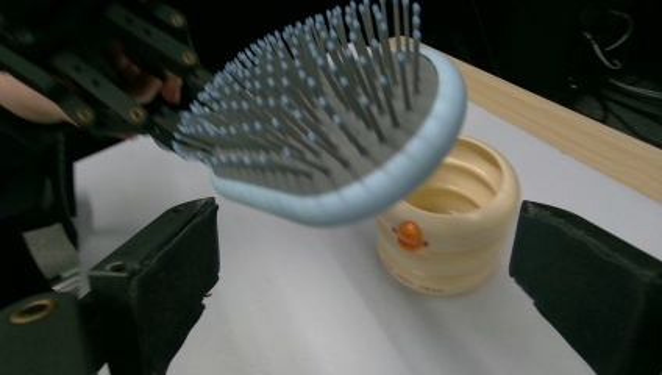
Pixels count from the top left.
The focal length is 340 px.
In this image, which is closer: point 419,235 or point 516,136?
Answer:
Point 419,235
What's the depth to the cream ribbed cup at 448,227?
Answer:
21.2 cm
Taking 300 cm as the threshold, is point 637,128 beyond it from the camera? Return a boolean.
Answer:
False
What's the camera's distance to point 83,66?
Answer:
16.8 cm
Give the depth of point 486,61 relative to the camera.
Answer:
138.2 cm
